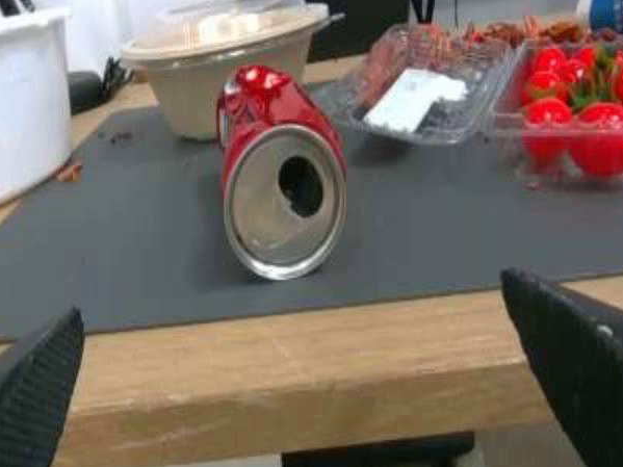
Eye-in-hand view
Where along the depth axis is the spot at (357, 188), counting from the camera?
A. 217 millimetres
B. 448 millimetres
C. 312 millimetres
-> C.
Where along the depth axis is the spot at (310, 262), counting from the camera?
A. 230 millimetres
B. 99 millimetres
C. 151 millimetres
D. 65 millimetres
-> A.
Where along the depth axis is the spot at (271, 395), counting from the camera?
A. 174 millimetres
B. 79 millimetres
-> A.
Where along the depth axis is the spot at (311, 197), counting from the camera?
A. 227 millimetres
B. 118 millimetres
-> A.
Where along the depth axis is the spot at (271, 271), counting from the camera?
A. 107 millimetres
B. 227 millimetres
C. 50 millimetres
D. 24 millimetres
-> B.
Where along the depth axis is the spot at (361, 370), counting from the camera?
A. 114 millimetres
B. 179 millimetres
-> B.
